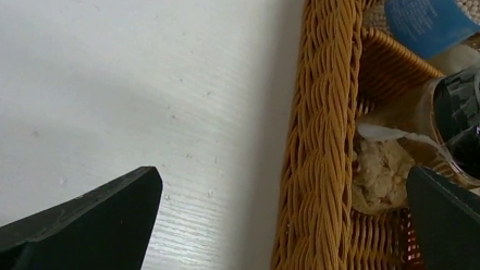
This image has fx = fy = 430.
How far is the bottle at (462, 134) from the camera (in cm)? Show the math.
True span ≈ 5.9 cm
Opposite edges: (445, 77), (479, 185)
Span in pixels = √((479 - 445)² + (185 - 77)²) = 113 px
Distance from the camera = focal length · true span / span in pixels = 430 · 5.9 / 113 = 22.5 cm
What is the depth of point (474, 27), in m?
0.278
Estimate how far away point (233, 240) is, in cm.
23.2
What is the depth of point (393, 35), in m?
0.305
